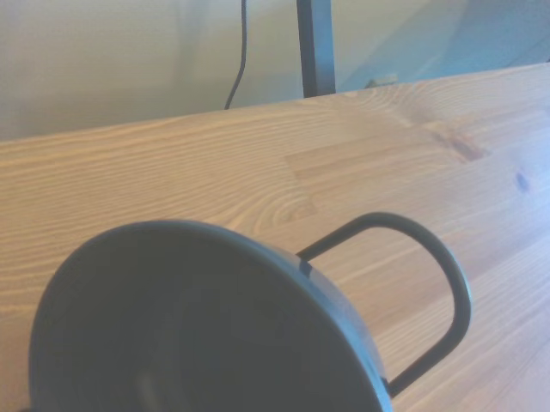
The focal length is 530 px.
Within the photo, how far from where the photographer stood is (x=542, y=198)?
1.486 feet

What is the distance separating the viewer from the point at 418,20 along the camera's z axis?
98.4 cm

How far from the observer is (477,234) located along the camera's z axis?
1.278 feet

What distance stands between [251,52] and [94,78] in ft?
0.777

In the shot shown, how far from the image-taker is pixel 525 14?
119.0 centimetres

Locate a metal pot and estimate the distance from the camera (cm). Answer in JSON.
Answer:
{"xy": [424, 292], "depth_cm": 33.6}

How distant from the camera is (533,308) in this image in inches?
14.68

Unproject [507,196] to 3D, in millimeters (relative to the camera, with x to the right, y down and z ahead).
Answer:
(189, -10, 432)

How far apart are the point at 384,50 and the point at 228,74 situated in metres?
0.353

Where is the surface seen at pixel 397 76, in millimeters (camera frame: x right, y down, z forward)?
(258, -276, 1106)

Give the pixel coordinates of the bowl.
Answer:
(197,321)

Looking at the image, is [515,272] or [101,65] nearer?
[515,272]

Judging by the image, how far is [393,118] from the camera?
0.421 meters

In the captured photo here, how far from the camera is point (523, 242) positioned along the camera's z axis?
1.339 ft

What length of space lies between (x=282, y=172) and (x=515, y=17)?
1074 millimetres

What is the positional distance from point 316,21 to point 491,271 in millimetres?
257

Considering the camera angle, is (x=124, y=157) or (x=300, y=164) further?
(x=300, y=164)

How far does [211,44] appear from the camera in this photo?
2.436ft

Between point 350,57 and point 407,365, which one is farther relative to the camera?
point 350,57
